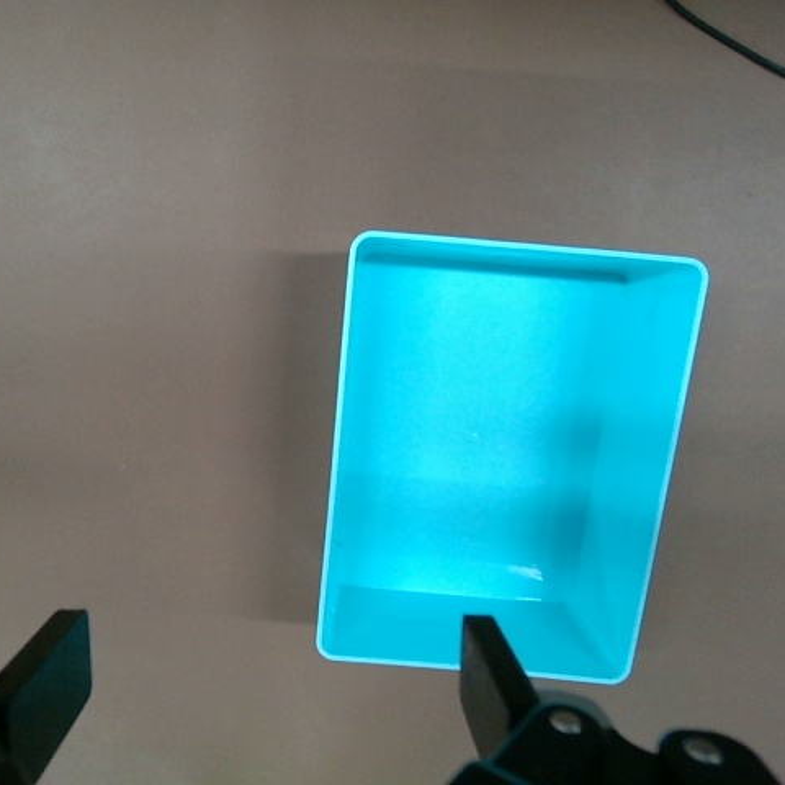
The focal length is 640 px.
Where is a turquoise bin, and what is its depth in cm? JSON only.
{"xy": [517, 372], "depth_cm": 53.4}
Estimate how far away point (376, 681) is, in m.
0.597
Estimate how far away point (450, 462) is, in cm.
55.1
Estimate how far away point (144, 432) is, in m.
0.555
